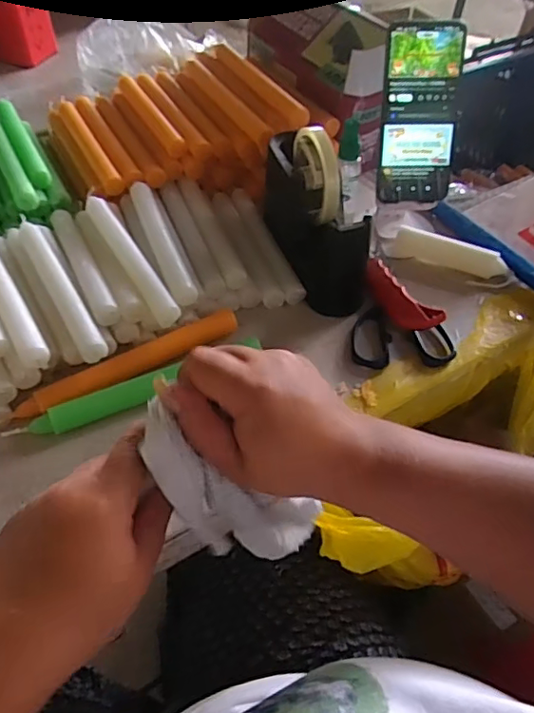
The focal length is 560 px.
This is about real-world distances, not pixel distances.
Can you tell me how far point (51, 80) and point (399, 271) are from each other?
2.196ft

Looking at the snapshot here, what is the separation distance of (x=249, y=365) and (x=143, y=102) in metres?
0.533

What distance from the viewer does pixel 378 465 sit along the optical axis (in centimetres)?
29.5

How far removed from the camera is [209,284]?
53.7 cm

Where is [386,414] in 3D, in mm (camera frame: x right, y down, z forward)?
(105, 51, 490)

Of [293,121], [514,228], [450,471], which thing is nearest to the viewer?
[450,471]

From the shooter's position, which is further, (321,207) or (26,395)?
(321,207)

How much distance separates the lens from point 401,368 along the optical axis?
1.686 ft

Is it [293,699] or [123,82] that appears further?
[123,82]

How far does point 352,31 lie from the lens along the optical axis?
67.1 centimetres

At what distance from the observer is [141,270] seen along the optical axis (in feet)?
1.689

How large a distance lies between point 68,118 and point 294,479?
24.12 inches

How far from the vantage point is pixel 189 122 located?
0.657 meters

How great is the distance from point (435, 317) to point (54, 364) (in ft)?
1.147

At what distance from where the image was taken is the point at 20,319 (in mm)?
471

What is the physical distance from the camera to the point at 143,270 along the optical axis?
1.684 ft

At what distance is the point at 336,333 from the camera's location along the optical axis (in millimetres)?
542

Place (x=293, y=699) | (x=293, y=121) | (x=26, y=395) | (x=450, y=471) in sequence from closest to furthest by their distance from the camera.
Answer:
(x=293, y=699)
(x=450, y=471)
(x=26, y=395)
(x=293, y=121)

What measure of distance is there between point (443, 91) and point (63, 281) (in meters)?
0.406

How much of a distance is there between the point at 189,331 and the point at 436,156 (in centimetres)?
30.7

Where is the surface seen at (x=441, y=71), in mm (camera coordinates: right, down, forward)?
(168, -274, 535)

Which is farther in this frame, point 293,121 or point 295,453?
point 293,121

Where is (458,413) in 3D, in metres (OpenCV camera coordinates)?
(0.209, 0.062, 0.606)
